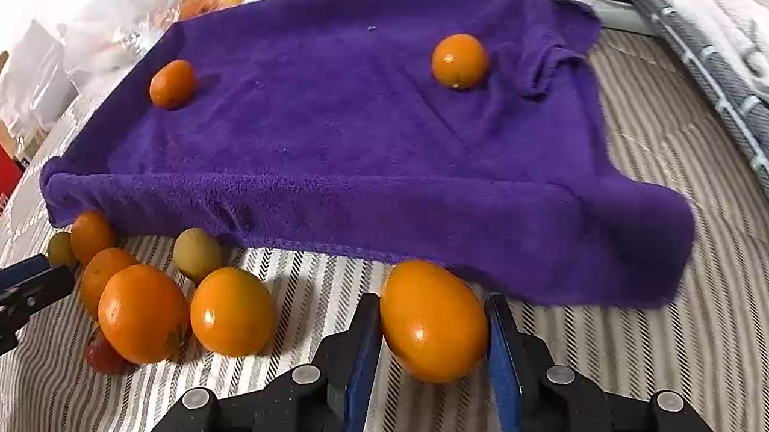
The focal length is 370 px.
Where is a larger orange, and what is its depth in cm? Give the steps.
Position in the image: (433, 320)
Endpoints: (390, 348), (472, 292)
Apparent size = √((472 − 390)² + (348 − 292)²) = 99 px
True size ≈ 2.8 cm
Distance from the camera = focal length × true size ÷ apparent size = 370 × 2.8 ÷ 99 = 10.5 cm
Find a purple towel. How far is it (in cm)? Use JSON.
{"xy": [320, 136], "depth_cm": 19.0}
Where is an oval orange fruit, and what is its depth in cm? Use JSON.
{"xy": [233, 315], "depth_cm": 11.2}
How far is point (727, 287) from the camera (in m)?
0.127
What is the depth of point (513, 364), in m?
0.078
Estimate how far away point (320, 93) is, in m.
0.214
